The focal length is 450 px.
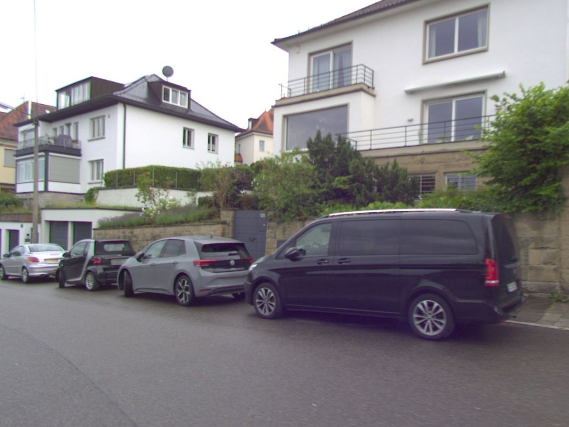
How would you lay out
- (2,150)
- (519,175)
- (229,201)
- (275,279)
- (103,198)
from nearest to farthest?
1. (275,279)
2. (519,175)
3. (229,201)
4. (103,198)
5. (2,150)

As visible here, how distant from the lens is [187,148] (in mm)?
38192

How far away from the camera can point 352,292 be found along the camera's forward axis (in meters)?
6.78

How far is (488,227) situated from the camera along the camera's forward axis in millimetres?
5834

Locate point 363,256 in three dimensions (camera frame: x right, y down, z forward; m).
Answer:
(1.25, 0.65, 6.88)

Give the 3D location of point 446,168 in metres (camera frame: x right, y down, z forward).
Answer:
(5.26, -1.41, 14.13)

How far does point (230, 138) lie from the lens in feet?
135

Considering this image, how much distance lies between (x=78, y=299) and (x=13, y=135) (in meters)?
48.9

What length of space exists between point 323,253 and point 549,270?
515cm

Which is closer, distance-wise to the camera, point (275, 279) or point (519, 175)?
point (275, 279)

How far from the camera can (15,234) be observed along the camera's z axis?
30508 mm

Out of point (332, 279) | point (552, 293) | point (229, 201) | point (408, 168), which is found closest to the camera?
point (332, 279)

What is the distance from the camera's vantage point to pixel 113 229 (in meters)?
21.6

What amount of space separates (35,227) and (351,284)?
82.5ft

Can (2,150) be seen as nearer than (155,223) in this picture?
No

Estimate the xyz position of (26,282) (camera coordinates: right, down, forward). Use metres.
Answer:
(-9.01, 2.38, 16.66)

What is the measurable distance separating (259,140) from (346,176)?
51899mm

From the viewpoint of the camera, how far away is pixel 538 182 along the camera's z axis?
30.1 feet

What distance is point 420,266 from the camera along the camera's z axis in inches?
250

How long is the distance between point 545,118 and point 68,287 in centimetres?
1435

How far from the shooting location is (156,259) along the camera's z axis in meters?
11.1

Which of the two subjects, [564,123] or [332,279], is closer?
[332,279]

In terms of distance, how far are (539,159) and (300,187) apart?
658 centimetres
